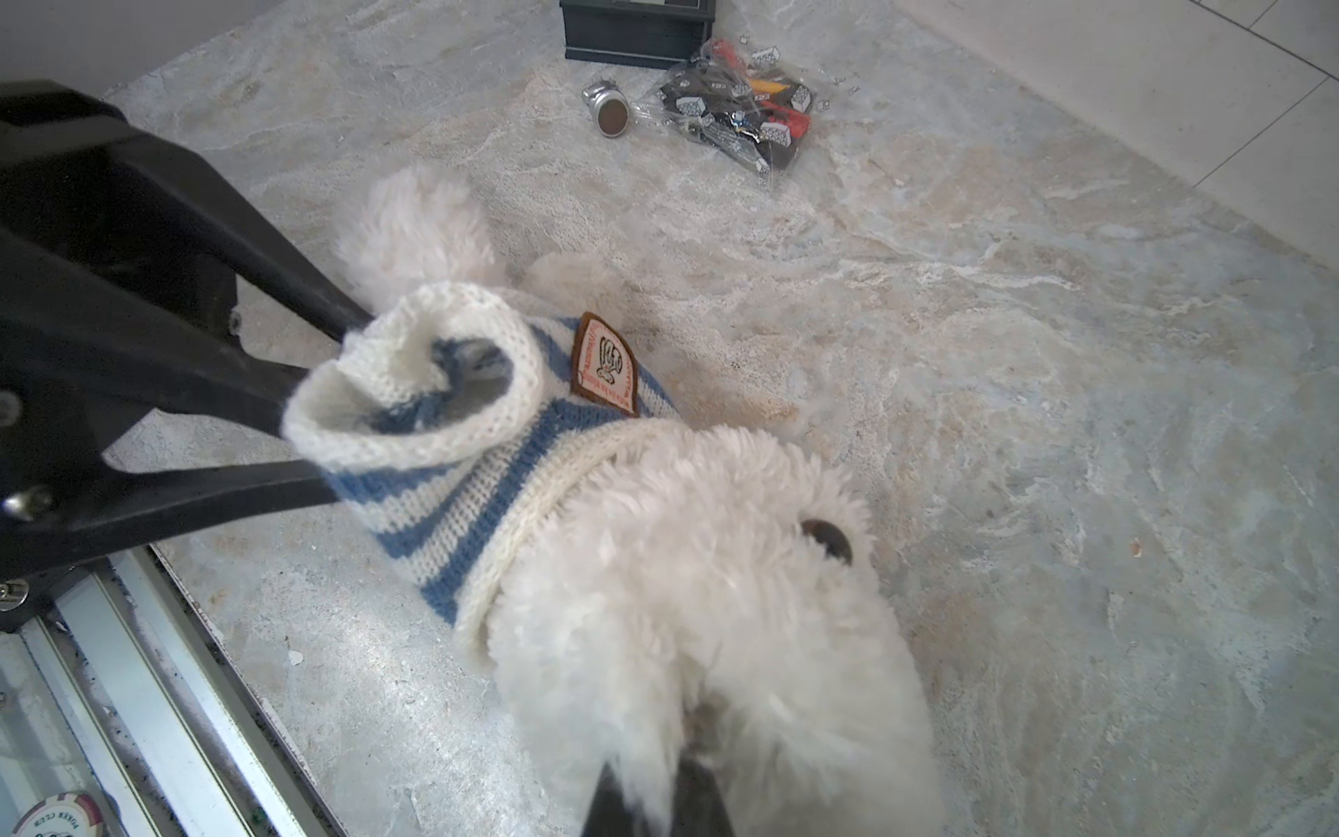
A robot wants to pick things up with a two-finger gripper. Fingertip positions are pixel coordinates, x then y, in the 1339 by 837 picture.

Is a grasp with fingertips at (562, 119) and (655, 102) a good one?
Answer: No

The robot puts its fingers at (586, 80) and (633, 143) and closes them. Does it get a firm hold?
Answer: Yes

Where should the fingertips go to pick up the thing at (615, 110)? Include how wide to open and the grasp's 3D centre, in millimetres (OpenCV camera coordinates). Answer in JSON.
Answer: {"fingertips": [[573, 87], [640, 138]], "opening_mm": 76, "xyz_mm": [-31, -255, 381]}

